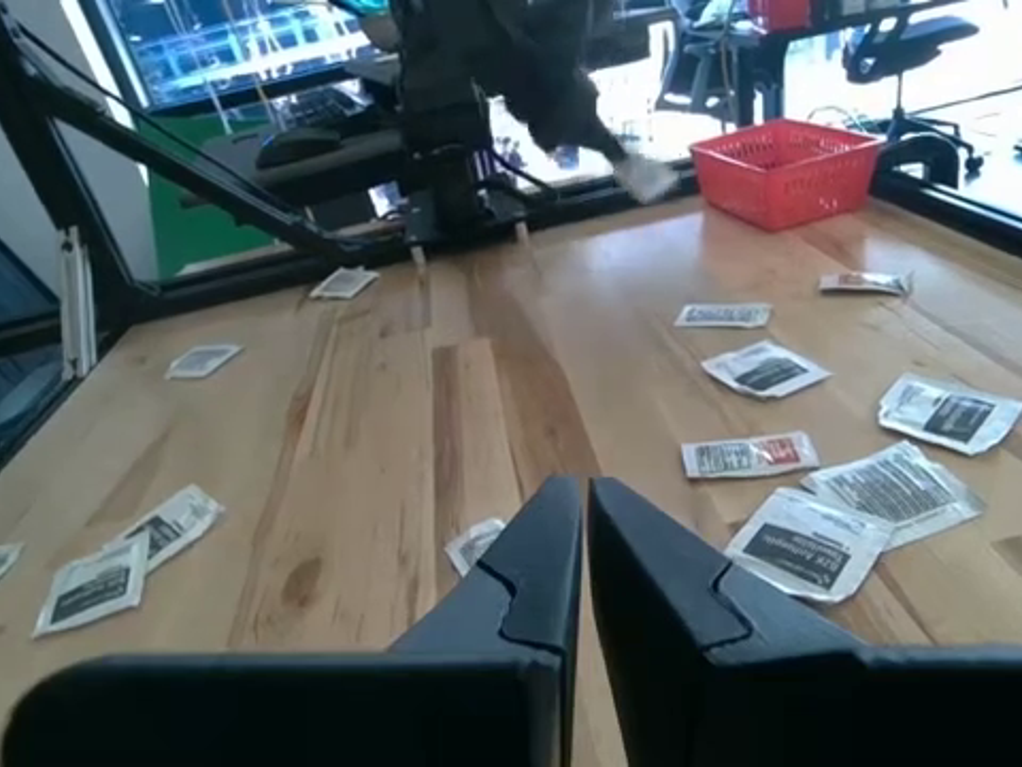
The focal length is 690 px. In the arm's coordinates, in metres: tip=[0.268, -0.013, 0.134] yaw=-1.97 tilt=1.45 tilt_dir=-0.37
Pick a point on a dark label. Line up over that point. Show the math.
Dark label: at (782, 546)
Where the gripper would land: below the image
Error right in the image ~ 0.066 m
Error up in the image ~ 0.135 m
Image right, in the arm's axes = (cos(yaw), sin(yaw)) = (cos(-1.97), sin(-1.97)) = (-0.389, -0.921)
Image up, in the arm's axes = (-sin(yaw), cos(yaw)) = (0.921, -0.389)
Move = error right * image right + error up * image up = 0.066 * (-0.389, -0.921) + 0.135 * (0.921, -0.389) = (0.099, -0.113) m
Target = tip + move = (0.268, -0.013) + (0.099, -0.113) = (0.367, -0.126) m
Distance to move = sqrt(0.099**2 + (-0.113)**2) = 0.150 m
Lined up before the move (within 0.02 m)? 0.150 >= 0.02, so no
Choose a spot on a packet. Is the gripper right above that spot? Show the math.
Packet: at (963, 418)
Where the gripper would land: below the image
Error right in the image ~ 0.174 m
Error up in the image ~ 0.202 m
Image right, in the arm's axes = (cos(yaw), sin(yaw)) = (cos(-1.97), sin(-1.97)) = (-0.389, -0.921)
Image up, in the arm's axes = (-sin(yaw), cos(yaw)) = (0.921, -0.389)
Move = error right * image right + error up * image up = 0.174 * (-0.389, -0.921) + 0.202 * (0.921, -0.389) = (0.118, -0.239) m
Target = tip + move = (0.268, -0.013) + (0.118, -0.239) = (0.386, -0.252) m
Distance to move = sqrt(0.118**2 + (-0.239)**2) = 0.267 m
Lined up (within 0.02 m)? 0.267 >= 0.02, so no
